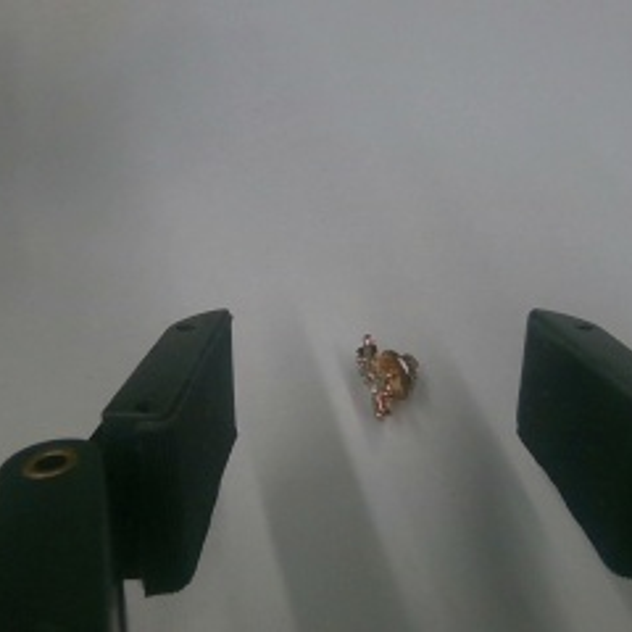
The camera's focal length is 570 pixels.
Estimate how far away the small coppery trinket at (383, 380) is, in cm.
12.8
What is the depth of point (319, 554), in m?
0.110
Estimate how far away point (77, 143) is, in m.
0.184
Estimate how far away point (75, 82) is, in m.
0.201
